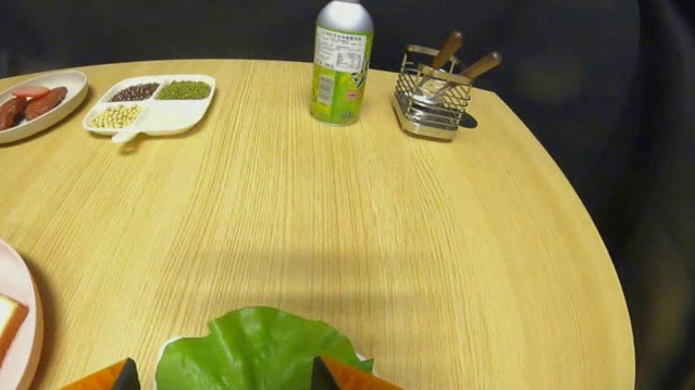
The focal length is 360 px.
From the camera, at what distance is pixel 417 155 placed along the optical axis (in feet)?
1.294

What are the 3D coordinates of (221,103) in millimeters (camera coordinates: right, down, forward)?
(-154, -137, 424)

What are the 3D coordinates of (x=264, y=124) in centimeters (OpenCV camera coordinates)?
(-9.1, -9.5, 39.8)

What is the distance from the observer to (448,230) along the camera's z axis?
31.7cm

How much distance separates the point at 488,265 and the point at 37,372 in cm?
36.6

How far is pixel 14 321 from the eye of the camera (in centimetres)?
14.6

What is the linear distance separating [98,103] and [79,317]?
342 millimetres

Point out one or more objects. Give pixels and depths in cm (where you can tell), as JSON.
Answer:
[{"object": "wire caddy", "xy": [432, 98]}, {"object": "wooden desk", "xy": [260, 230], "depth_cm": 27.8}, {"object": "bottle", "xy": [342, 57], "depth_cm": 35.5}]

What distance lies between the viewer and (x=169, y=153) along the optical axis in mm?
334

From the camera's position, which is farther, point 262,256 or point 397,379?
point 262,256

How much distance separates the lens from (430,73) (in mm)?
371

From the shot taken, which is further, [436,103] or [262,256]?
[436,103]

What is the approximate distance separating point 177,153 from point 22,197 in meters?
0.180

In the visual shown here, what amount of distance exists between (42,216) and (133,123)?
0.161m

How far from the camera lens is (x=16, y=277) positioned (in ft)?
0.564

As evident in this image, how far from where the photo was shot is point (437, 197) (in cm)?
34.8

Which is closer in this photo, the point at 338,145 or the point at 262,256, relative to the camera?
the point at 262,256

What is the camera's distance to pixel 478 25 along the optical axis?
57.9cm
